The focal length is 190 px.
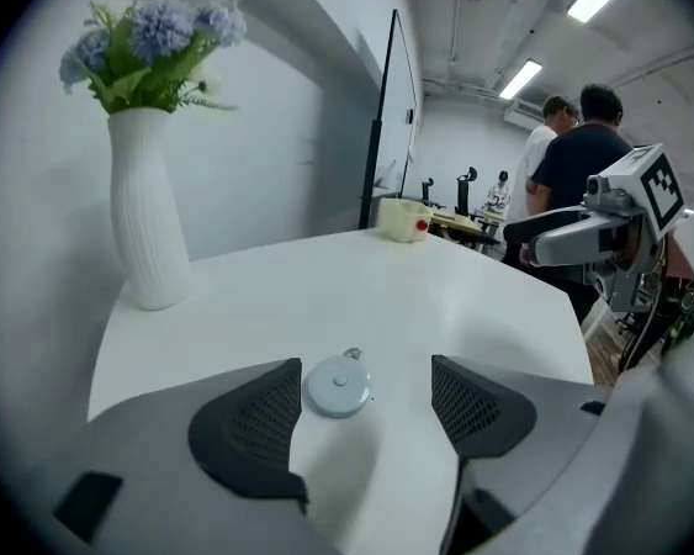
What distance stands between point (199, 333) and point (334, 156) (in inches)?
41.26

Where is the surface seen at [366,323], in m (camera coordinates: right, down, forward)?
(0.023, 0.056, 0.220)

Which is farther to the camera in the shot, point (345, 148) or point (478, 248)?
point (478, 248)

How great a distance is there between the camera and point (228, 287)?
25.0 centimetres

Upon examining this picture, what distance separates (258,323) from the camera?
20.2 centimetres

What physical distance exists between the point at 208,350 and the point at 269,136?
673 mm

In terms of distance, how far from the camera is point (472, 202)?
11.062 ft

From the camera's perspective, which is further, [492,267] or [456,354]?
[492,267]

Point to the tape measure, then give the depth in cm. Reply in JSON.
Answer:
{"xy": [340, 387], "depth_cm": 14.0}

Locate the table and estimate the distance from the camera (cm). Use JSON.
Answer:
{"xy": [465, 306], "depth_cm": 26.0}

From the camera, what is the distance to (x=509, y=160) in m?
2.699

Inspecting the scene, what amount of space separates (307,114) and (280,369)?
0.917 m

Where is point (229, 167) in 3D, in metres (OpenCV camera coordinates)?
(-0.349, -0.313, 0.444)

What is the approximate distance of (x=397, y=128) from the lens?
829mm

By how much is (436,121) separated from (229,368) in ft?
16.424

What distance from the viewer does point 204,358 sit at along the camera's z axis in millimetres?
152

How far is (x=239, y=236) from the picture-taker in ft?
1.889

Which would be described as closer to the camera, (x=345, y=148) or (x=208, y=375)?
(x=208, y=375)

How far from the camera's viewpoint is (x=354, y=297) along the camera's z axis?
0.857 feet
